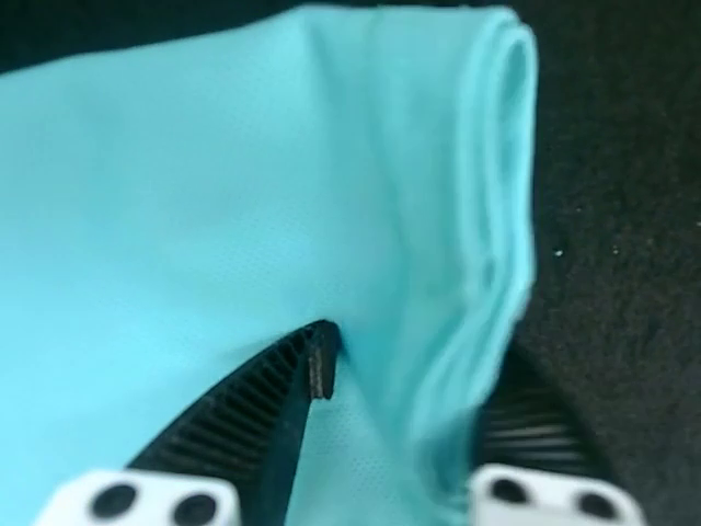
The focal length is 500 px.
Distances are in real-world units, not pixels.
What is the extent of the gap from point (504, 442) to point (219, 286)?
0.255 ft

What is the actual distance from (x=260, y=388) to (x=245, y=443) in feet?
0.04

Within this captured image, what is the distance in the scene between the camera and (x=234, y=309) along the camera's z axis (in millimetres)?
131

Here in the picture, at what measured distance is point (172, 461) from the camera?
0.08 m

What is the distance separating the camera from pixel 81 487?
7.4 centimetres

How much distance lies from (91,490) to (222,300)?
0.202ft

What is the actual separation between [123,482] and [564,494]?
0.219ft

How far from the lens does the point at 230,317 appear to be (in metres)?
0.13

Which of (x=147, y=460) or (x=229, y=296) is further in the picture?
(x=229, y=296)

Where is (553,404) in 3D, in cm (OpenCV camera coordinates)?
(4.0, 2.8, 9.5)

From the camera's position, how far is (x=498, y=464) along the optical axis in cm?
8.3

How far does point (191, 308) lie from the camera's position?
0.433 ft

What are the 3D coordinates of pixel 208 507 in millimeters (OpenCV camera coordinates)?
(-20, 37, 74)

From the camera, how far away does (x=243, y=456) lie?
86mm

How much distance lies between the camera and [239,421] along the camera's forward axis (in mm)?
93

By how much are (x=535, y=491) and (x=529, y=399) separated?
0.078ft

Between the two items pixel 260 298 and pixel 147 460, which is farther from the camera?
pixel 260 298

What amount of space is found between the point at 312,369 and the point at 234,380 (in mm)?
21

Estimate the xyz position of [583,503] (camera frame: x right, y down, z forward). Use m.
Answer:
(0.036, 0.037, 0.075)

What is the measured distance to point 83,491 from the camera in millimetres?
74
